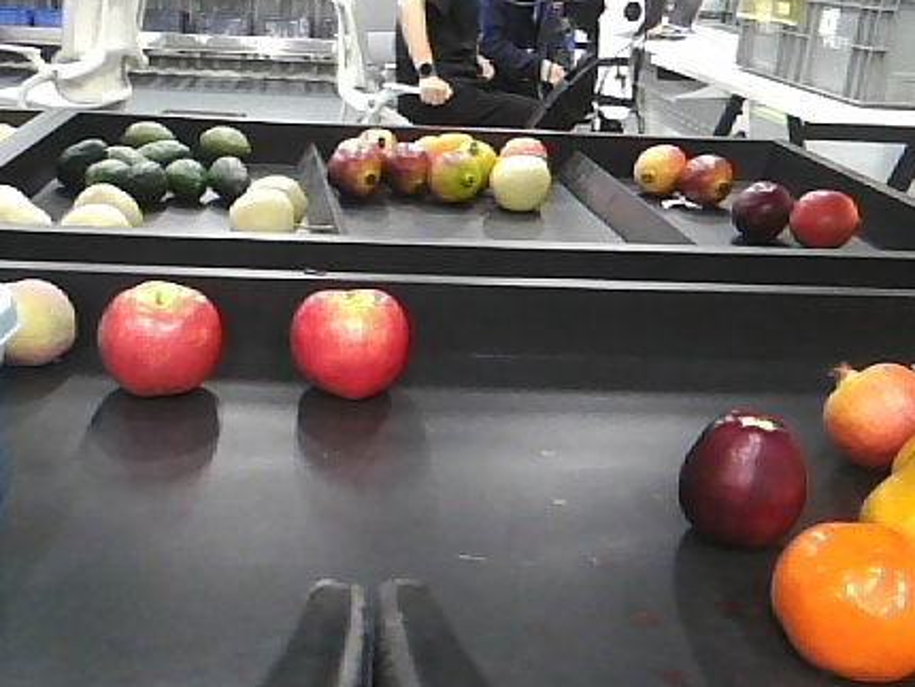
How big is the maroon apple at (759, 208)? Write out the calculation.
Physical span ≈ 7.2 cm
Opposite edges: (742, 191), (781, 230)
Span in the image = √((781 - 742)² + (230 - 191)²) = 55 px
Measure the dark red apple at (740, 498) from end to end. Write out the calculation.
Physical span ≈ 8.4 cm
Opposite edges: (733, 545), (755, 413)
Span in the image = √((755 - 733)² + (545 - 413)²) = 134 px
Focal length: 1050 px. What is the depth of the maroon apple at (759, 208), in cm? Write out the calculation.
Depth = focal length × physical span / span in the image = 1050 × 7.2 / 55 = 137.5 cm
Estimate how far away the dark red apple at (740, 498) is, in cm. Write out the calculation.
Depth = focal length × physical span / span in the image = 1050 × 8.4 / 134 = 65.8 cm
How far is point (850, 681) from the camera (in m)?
0.558
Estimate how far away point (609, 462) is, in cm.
79.3
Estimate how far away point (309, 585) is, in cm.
61.7
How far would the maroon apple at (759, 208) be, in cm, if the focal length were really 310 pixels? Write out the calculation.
Depth = focal length × physical span / span in the image = 310 × 7.2 / 55 = 40.6 cm
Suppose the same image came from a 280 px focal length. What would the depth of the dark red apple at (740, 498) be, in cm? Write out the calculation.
Depth = focal length × physical span / span in the image = 280 × 8.4 / 134 = 17.6 cm
